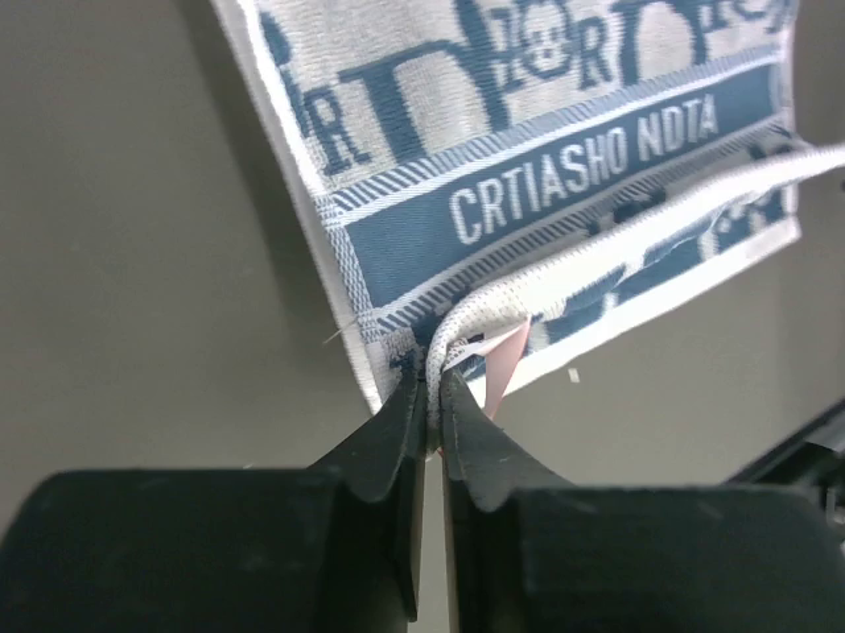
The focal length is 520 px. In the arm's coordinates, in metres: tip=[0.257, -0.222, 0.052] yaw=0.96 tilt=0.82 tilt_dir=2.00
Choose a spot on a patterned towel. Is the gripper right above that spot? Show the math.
Patterned towel: pixel (571, 165)
Going straight down, the gripper lands at: (397, 362)
Offset right in the image ≈ 0.078 m
Offset up in the image ≈ 0.067 m
Image right, in the arm's axes = (cos(yaw), sin(yaw)) = (cos(0.96), sin(0.96)) = (0.574, 0.819)
Image up, in the arm's axes = (-sin(yaw), cos(yaw)) = (-0.819, 0.574)
Move = offset right × image right + offset up × image up = 0.078 × (0.574, 0.819) + 0.067 × (-0.819, 0.574) = (-0.010, 0.102) m
Goal = tip + move = (0.257, -0.222) + (-0.010, 0.102) = (0.247, -0.120) m
Length of the move = √((-0.010)² + 0.102²) = 0.102 m
Lined up (within 0.02 m)? 0.102 ≥ 0.02, so no
